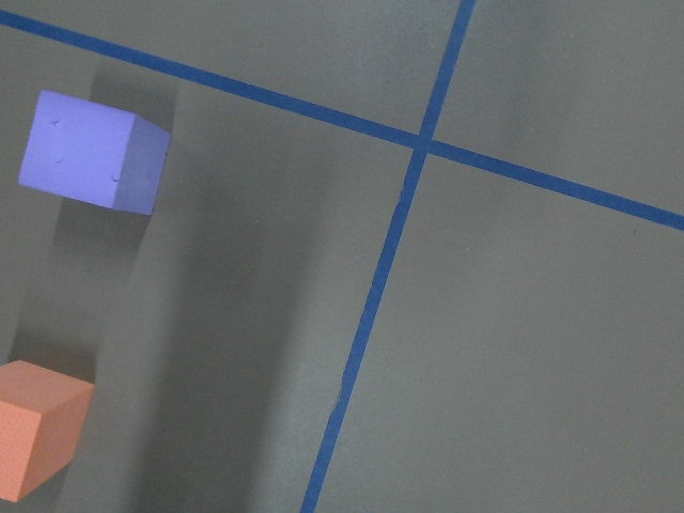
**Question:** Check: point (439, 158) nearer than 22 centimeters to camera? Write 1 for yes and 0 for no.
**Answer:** 0

